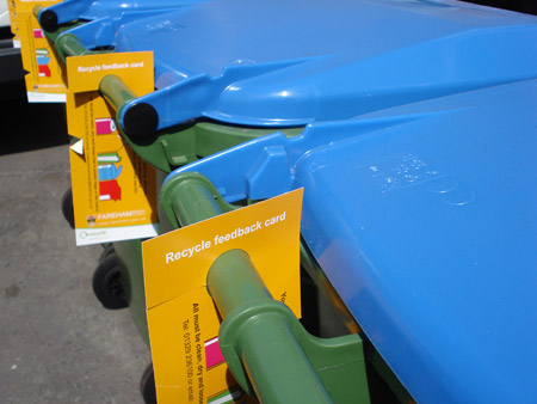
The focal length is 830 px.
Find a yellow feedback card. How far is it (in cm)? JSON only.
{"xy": [107, 154], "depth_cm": 98.1}
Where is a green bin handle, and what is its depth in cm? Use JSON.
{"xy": [135, 112], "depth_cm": 84.3}
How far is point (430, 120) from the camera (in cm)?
79.5
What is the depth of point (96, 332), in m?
1.403
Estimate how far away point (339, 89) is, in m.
0.842
